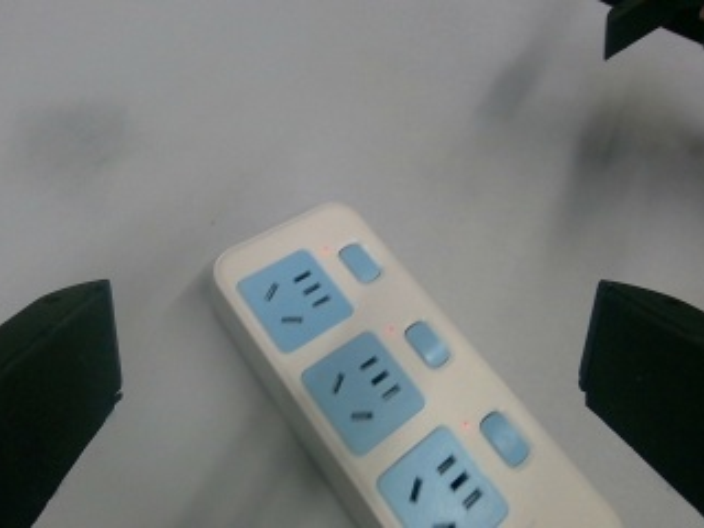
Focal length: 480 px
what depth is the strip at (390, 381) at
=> 17.4 centimeters
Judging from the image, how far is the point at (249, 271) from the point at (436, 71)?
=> 22.1 centimeters
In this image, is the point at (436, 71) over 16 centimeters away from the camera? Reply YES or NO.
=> YES
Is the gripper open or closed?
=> Open
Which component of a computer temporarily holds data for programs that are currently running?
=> Random-access memory (RAM)
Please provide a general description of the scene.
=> A white power strip with light blue sockets and matching blue switches rests diagonally on a pale, smooth surface. Dark gripper parts intrude at the left and right edges of the view, and another dark object is partly visible at the upper right. Soft shadows fall across the surface.
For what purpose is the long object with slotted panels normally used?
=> Supplying electricity to several devices
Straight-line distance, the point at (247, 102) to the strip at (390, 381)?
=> 18.4 centimeters
